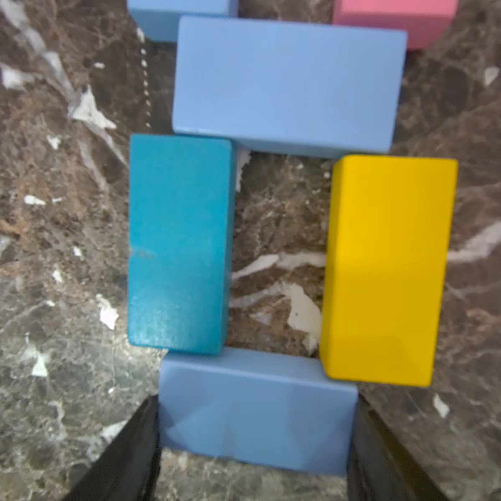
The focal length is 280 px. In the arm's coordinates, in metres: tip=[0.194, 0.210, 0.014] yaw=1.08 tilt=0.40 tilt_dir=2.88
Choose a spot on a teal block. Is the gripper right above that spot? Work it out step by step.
Teal block: at (179, 243)
Where the gripper would land: (252, 411)
Offset right in the picture ≈ -0.022 m
Offset up in the picture ≈ 0.053 m
Picture right, in the arm's axes = (cos(yaw), sin(yaw)) = (cos(1.08), sin(1.08)) = (0.471, 0.882)
Picture up, in the arm's axes = (-sin(yaw), cos(yaw)) = (-0.882, 0.471)
Move = offset right * picture right + offset up * picture up = -0.022 * (0.471, 0.882) + 0.053 * (-0.882, 0.471) = (-0.057, 0.006) m
New position = tip + move = (0.194, 0.210) + (-0.057, 0.006) = (0.137, 0.216) m
Length of the move = sqrt((-0.057)^2 + 0.006^2) = 0.057 m
Lined up (within 0.02 m)? 0.057 >= 0.02, so no
